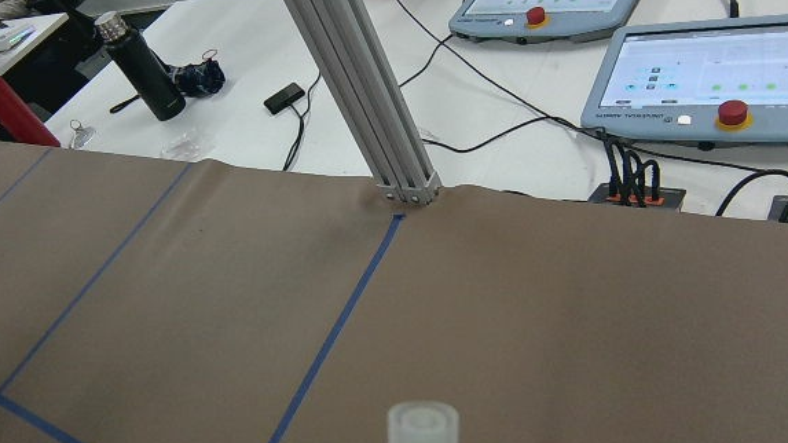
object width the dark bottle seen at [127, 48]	0.07m
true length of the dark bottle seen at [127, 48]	0.23m
